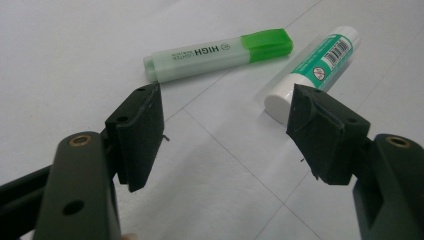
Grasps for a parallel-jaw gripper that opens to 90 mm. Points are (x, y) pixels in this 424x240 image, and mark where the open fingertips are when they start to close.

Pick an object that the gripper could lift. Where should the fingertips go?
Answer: [[212, 40], [229, 79]]

